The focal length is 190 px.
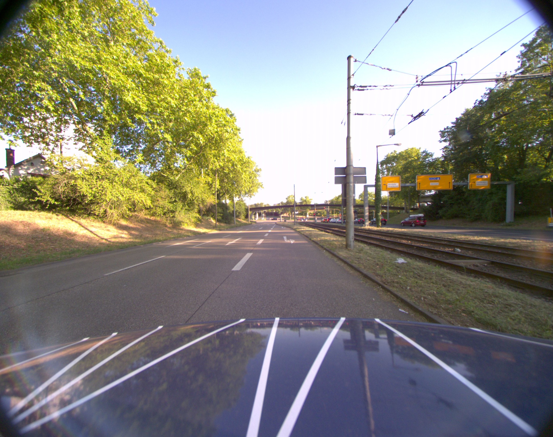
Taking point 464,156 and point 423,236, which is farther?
point 464,156

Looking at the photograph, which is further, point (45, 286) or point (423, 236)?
point (423, 236)

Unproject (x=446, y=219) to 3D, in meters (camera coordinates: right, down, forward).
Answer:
(32.27, -0.27, 37.12)

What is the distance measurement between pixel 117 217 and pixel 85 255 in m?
7.11

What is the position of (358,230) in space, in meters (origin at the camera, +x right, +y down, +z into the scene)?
(9.67, 1.23, 23.27)

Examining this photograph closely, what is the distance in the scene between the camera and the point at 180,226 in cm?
2445

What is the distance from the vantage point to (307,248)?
10591 millimetres

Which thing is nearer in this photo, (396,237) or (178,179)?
(396,237)

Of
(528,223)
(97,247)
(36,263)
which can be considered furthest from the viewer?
(528,223)

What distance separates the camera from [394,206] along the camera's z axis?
6290 cm

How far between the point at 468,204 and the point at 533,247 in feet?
120

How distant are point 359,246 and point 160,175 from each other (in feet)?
93.9

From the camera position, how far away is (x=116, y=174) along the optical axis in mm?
14296

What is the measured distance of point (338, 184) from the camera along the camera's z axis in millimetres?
8378

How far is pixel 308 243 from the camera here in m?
12.2

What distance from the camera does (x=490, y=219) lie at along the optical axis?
2806 cm

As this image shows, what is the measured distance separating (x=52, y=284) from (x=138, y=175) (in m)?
12.0

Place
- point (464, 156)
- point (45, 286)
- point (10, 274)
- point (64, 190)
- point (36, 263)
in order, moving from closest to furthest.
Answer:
point (45, 286) < point (10, 274) < point (36, 263) < point (64, 190) < point (464, 156)

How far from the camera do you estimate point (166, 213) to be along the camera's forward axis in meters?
24.1

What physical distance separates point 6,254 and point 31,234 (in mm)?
3012

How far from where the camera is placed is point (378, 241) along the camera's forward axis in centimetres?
1279

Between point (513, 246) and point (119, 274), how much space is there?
1670cm

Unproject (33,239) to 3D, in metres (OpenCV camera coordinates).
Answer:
(-12.97, 0.99, 10.33)
